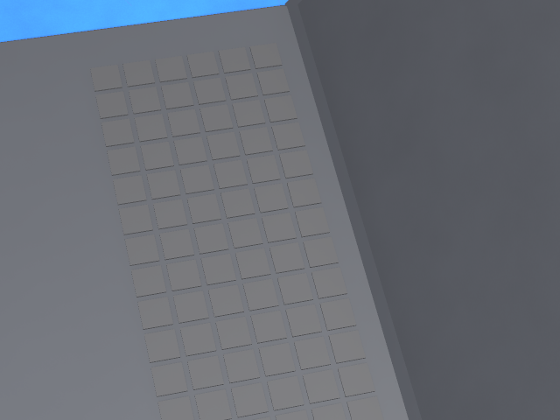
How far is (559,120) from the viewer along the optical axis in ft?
2.047

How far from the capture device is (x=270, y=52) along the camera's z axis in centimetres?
79.0

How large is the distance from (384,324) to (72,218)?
17.8 centimetres

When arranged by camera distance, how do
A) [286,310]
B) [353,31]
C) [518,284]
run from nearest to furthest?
[518,284], [286,310], [353,31]

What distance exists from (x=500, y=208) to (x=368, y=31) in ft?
0.486

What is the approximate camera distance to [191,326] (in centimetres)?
69.9

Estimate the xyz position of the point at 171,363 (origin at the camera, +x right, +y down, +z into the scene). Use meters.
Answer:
(-0.056, 0.079, 0.689)

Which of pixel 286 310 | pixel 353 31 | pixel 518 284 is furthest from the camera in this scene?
pixel 353 31

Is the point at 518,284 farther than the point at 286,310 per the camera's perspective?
No

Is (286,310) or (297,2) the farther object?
(297,2)

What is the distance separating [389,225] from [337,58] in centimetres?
11.1

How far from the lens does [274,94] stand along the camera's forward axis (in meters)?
0.777

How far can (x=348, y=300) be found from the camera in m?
0.715

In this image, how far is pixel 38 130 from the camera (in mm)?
750

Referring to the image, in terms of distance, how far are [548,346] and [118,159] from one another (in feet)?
0.872

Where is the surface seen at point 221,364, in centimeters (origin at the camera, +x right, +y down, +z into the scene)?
(-3.0, 8.0, 69.1)

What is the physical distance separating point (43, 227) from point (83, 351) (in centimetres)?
7.6

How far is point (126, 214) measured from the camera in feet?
2.388

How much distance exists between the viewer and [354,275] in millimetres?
724

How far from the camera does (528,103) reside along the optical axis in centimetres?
64.1

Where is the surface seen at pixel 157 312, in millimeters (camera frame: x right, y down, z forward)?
(-64, 54, 701)

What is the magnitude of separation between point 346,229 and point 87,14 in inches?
8.36
